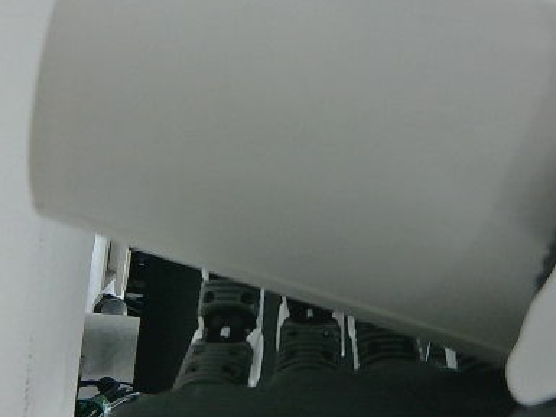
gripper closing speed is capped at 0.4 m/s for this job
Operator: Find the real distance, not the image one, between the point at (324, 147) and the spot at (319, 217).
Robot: About 11 mm
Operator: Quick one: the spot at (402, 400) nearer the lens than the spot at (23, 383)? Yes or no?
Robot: Yes
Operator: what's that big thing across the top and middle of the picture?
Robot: it's a smooth, plain pale grey or off-white object with a straight lower edge, too close up to say exactly what it is.
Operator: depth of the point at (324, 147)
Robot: About 102 mm
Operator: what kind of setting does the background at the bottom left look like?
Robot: it looks like a cluttered indoor spot with some wires, though most of the view is blocked.
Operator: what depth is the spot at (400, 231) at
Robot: About 102 mm
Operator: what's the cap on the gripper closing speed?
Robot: it's capped at 0.4 m/s.
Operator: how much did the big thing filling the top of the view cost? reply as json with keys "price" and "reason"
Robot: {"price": null, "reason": "can't tell the price from a photo"}
